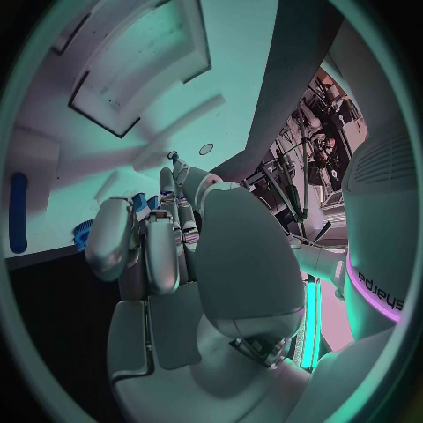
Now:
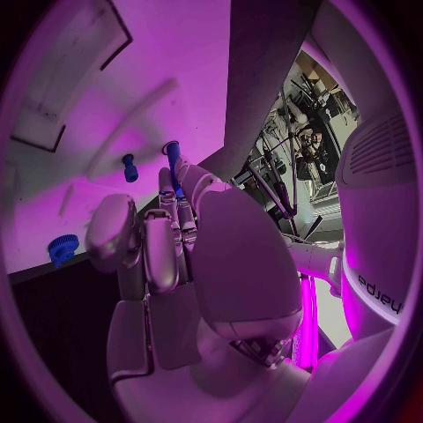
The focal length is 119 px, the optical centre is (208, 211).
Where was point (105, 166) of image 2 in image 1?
[153, 158]
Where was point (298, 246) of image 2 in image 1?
[306, 248]
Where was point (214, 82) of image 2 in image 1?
[248, 99]
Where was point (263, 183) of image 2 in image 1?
[275, 185]
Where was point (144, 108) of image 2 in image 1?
[196, 116]
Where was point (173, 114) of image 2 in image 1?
[215, 122]
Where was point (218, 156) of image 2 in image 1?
[238, 158]
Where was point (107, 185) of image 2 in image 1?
[148, 175]
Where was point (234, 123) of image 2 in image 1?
[256, 131]
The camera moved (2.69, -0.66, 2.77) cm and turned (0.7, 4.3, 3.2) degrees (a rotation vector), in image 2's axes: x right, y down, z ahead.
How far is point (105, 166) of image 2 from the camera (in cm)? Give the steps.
In image 1: (153, 158)
Lens distortion: too large to triangulate
Estimated depth ≈ 8.5 cm
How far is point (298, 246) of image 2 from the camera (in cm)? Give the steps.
In image 1: (306, 248)
Lens distortion: too large to triangulate
Estimated depth ≈ 35.6 cm
